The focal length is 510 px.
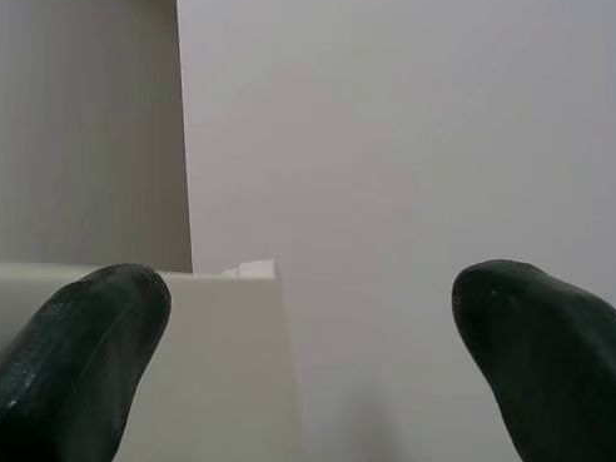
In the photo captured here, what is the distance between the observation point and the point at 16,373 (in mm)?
56

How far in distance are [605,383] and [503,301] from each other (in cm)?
2.3

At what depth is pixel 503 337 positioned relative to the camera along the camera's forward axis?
8.7 cm

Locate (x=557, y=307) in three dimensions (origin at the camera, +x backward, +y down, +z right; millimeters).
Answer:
(-74, 11, 35)

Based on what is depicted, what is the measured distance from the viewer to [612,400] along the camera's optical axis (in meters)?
0.063

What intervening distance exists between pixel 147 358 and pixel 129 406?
0.036 ft

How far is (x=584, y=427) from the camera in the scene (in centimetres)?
6.8

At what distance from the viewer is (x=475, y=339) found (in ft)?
0.323

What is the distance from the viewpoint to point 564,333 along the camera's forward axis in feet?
0.234

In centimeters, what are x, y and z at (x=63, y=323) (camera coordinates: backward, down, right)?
(-6.5, 1.2, -3.3)

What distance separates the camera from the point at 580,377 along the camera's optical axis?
68mm

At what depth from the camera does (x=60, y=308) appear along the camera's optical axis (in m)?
0.068

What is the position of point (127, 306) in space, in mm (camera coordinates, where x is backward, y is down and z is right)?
(-78, 12, -28)

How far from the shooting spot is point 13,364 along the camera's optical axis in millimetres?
58
